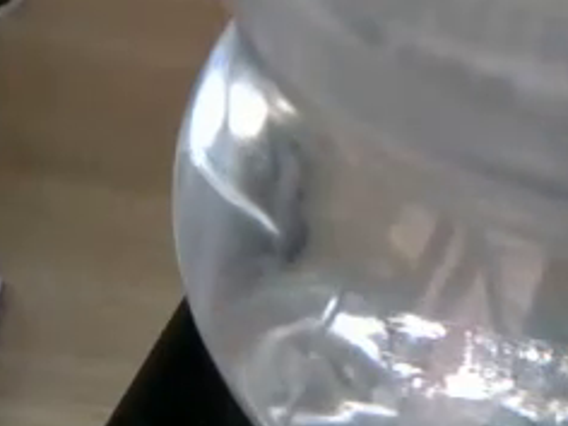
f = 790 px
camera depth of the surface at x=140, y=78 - 54 cm
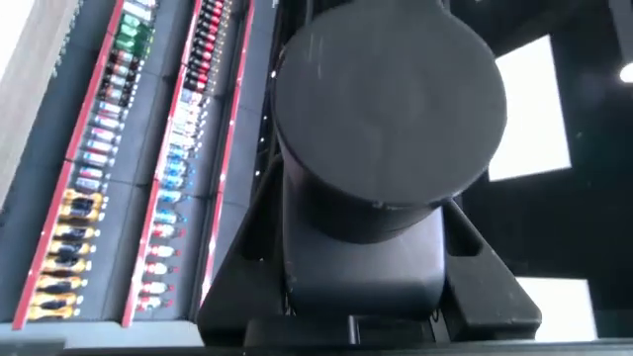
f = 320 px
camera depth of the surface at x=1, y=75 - 30 cm
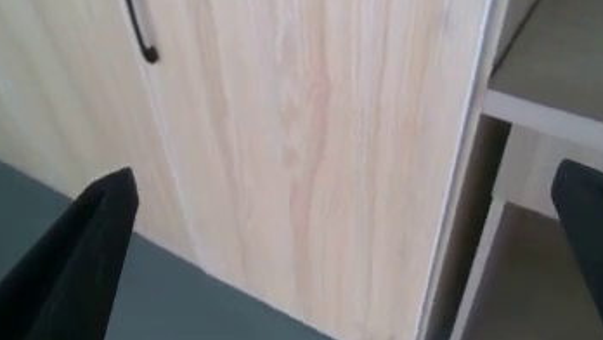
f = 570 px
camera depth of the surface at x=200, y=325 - 108 cm
